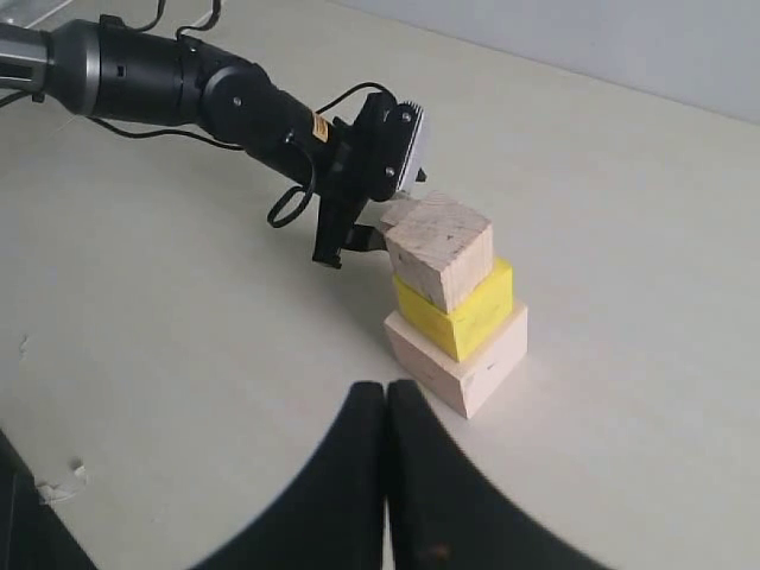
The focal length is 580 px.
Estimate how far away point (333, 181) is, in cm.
45.6
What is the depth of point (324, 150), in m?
0.450
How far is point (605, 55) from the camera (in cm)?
66.9
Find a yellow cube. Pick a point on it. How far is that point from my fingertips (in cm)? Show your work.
Where the fingertips would meet: pixel (385, 426), depth ≈ 12.0 cm
Yellow cube: pixel (460, 331), depth ≈ 40.4 cm
Forward = object depth - fingertip depth = 40.4 - 12.0 = 28.4 cm
Right of the fingertips ≈ 5.5 cm
Down from the fingertips ≈ 1.4 cm
Total distance = √(forward² + right² + down²) = √(28.4² + 5.5² + 1.4²) = 29.0 cm
